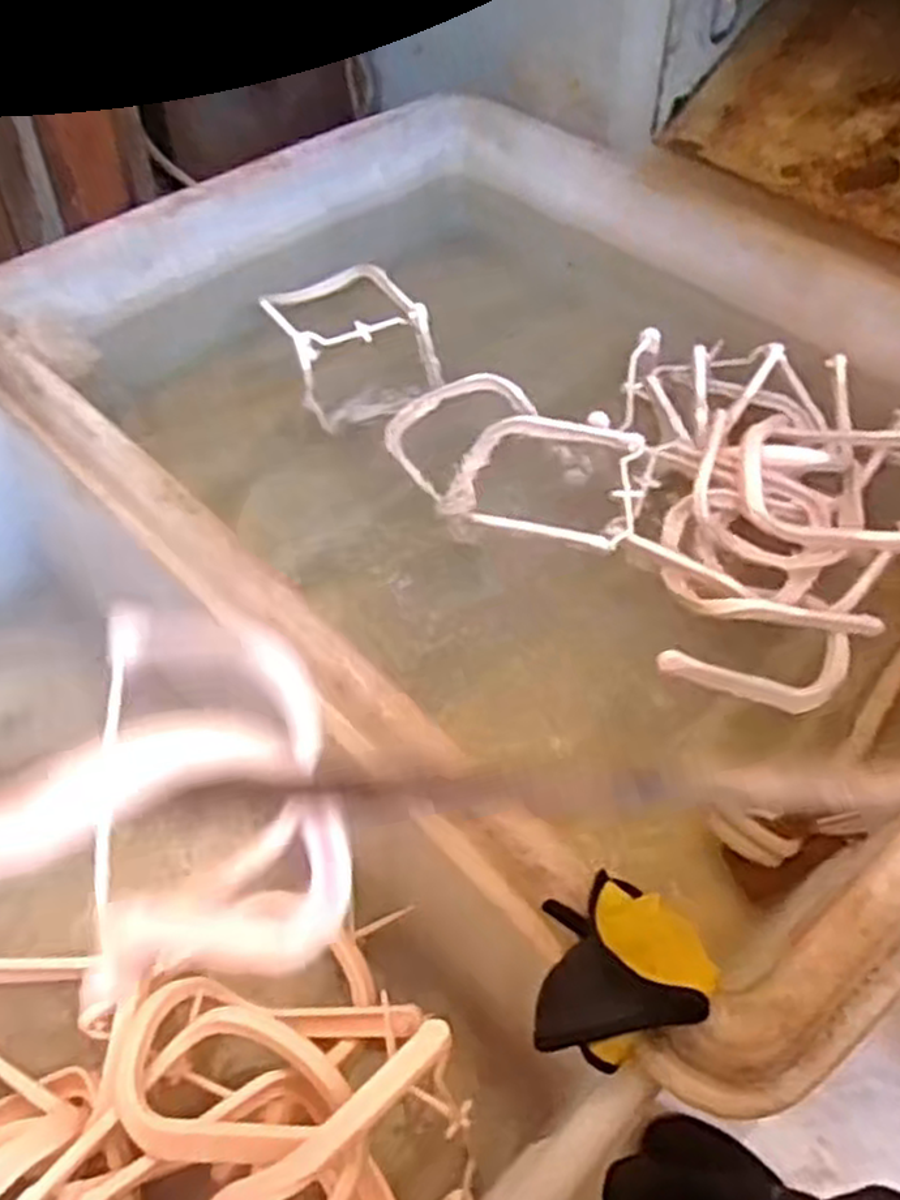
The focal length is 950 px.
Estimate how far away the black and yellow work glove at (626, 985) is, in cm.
56.6
